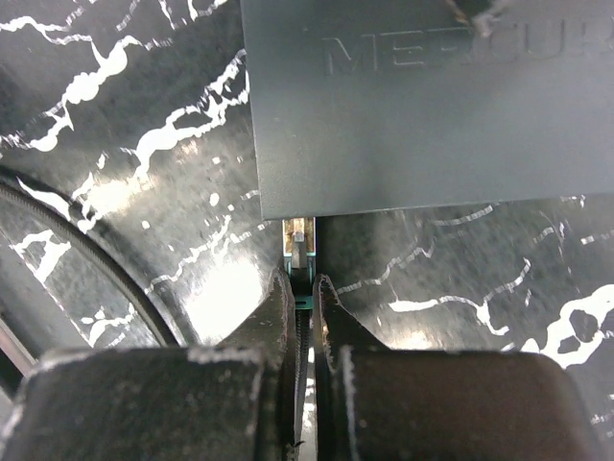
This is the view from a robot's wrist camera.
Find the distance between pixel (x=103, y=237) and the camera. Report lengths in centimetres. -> 15.2 cm.
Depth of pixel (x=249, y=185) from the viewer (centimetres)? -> 14.8 cm.
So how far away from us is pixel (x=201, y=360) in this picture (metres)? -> 0.037 m.
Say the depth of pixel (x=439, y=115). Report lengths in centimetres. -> 11.8 cm.
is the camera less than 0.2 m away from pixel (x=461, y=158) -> Yes.
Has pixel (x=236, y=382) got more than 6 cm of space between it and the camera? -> No.
